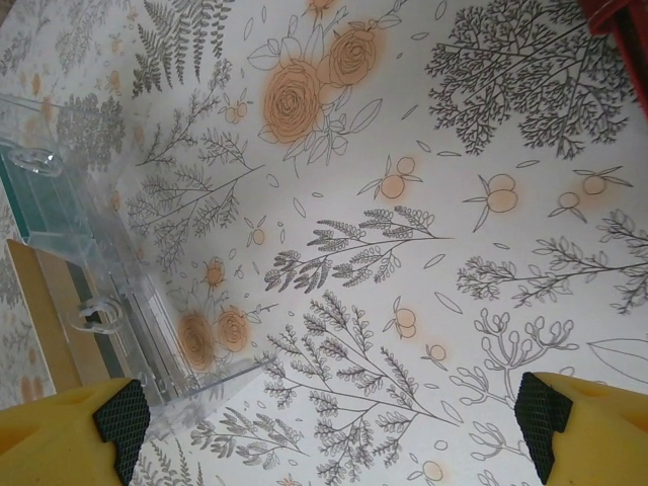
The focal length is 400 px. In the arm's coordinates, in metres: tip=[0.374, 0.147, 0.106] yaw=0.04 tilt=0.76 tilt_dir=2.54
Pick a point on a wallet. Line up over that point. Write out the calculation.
Wallet: pixel (623, 20)
Going straight down, the gripper lands at: (460, 323)
Error right in the image: about 0.056 m
Error up in the image: about 0.100 m
Image right, in the arm's axes = (cos(yaw), sin(yaw)) = (cos(0.04), sin(0.04)) = (0.999, 0.040)
Image up, in the arm's axes = (-sin(yaw), cos(yaw)) = (-0.040, 0.999)
Move = error right * image right + error up * image up = 0.056 * (0.999, 0.040) + 0.100 * (-0.040, 0.999) = (0.052, 0.102) m
Target = tip + move = (0.374, 0.147) + (0.052, 0.102) = (0.426, 0.249) m
Length of the move = sqrt(0.052^2 + 0.102^2) = 0.114 m
Lined up before moving (within 0.02 m)? 0.114 >= 0.02, so no
